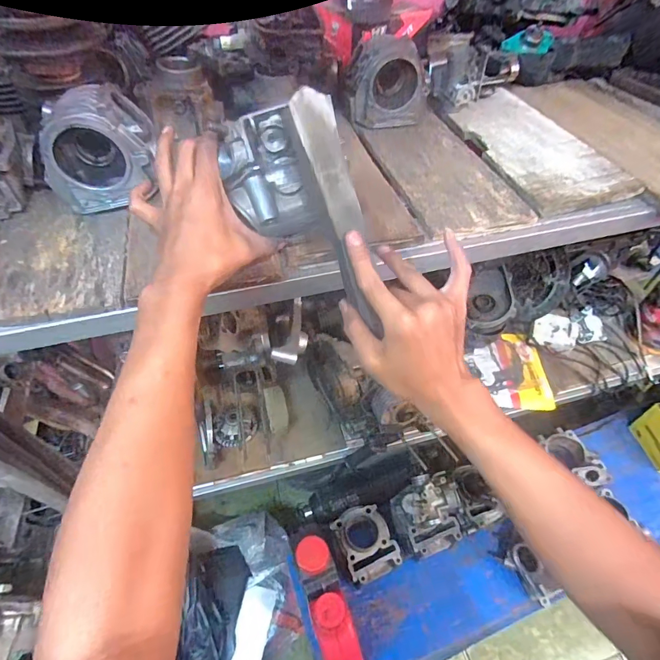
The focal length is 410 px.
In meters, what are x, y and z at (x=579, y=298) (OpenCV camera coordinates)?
(0.684, -0.088, 1.119)

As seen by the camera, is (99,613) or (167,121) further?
(167,121)

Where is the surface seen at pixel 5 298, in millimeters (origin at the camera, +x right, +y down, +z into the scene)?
(-335, -33, 422)

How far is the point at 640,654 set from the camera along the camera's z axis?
30.2cm

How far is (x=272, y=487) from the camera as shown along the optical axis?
133.4cm

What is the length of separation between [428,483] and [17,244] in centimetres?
71.7

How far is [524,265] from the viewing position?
3.686 ft

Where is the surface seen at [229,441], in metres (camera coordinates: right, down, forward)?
(-0.225, 0.252, 0.918)

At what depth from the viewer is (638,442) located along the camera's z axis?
3.088 feet

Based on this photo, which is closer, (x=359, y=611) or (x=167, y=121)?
(x=167, y=121)

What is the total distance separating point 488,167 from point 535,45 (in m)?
0.358

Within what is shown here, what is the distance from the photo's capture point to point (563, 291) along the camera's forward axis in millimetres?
1043

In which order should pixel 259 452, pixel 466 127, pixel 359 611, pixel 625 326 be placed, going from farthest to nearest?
pixel 625 326, pixel 259 452, pixel 359 611, pixel 466 127

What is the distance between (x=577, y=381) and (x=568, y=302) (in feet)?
0.702

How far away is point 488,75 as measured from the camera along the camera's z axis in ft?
2.610

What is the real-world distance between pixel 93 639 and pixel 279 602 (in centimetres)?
94.2

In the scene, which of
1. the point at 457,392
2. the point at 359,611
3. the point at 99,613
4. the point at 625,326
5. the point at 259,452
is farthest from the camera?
the point at 625,326

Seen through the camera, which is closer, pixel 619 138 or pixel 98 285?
pixel 98 285

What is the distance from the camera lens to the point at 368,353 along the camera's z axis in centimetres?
34.5

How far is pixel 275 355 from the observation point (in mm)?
809

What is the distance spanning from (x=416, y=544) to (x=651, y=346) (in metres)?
0.815

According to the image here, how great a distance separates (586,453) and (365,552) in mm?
520

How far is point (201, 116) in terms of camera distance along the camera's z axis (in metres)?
0.588
